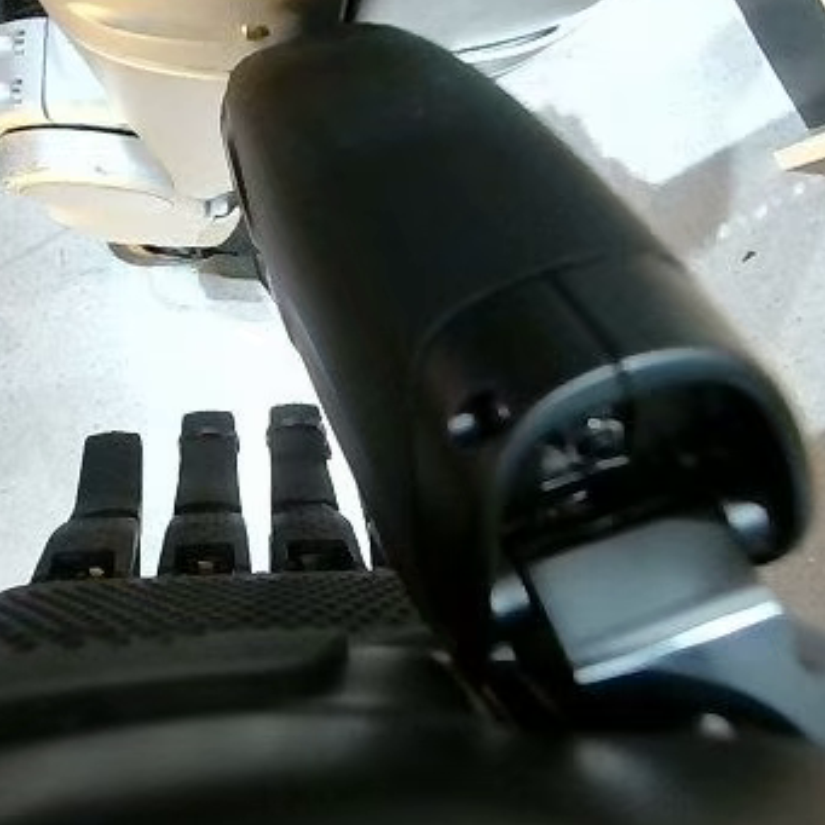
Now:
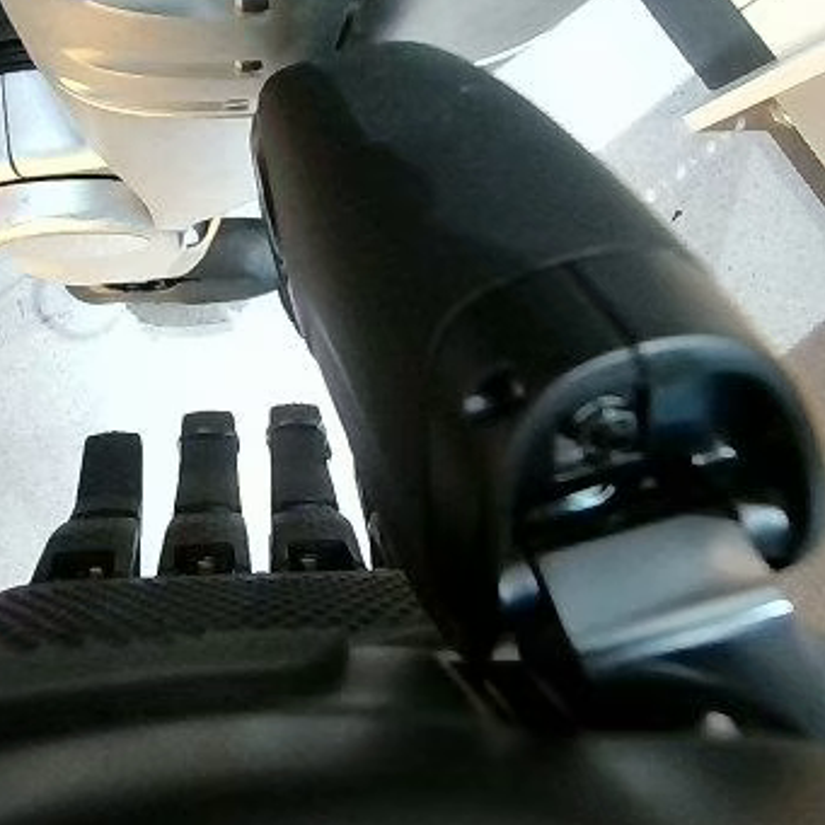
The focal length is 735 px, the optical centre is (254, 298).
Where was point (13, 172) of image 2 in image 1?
[43, 117]
